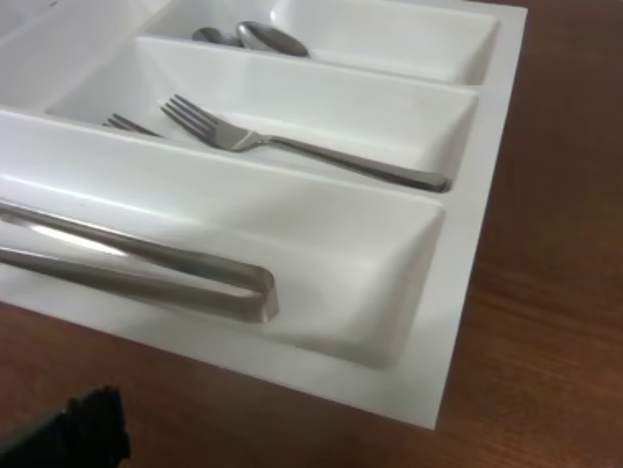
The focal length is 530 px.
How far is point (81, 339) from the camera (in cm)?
25.1
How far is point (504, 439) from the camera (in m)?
0.22
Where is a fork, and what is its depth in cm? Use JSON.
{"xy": [212, 130], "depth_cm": 35.1}
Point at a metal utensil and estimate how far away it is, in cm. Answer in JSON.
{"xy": [263, 36], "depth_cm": 41.0}
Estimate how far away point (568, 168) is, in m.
0.34
